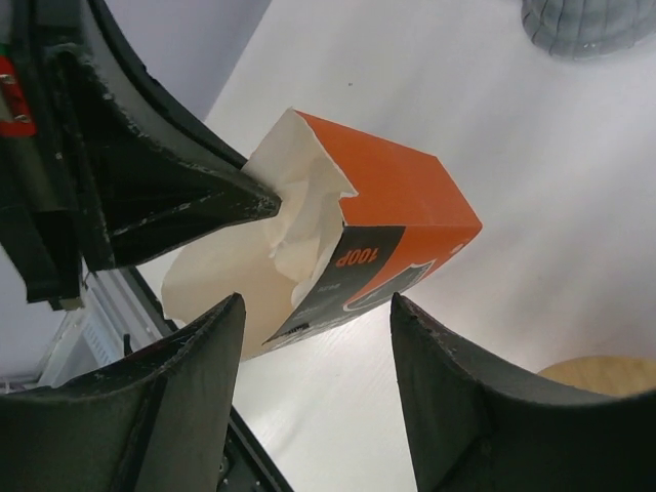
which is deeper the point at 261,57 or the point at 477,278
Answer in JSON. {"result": "point at 261,57"}
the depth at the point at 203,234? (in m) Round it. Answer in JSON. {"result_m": 0.18}
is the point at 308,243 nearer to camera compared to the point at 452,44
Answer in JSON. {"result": true}
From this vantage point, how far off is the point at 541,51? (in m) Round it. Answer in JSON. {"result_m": 0.34}
